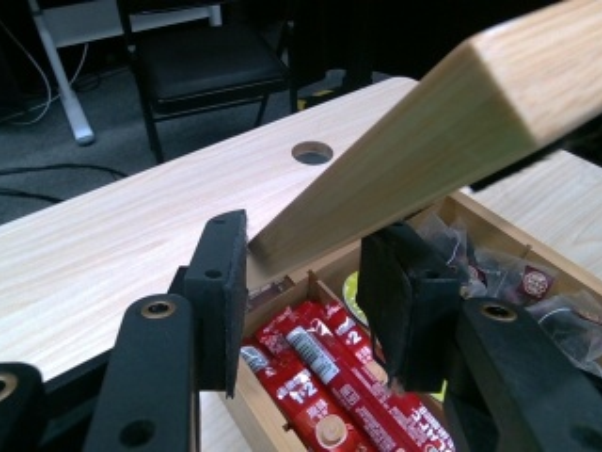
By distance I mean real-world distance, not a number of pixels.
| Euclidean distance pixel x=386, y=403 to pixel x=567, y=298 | 15.5 centimeters |
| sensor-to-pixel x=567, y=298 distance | 27.7 centimeters |
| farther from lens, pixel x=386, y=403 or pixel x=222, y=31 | Pixel x=222, y=31 |
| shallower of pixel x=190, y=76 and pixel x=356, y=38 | Pixel x=190, y=76 |
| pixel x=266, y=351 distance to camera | 23.9 centimeters |
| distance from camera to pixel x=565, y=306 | 26.9 centimeters |
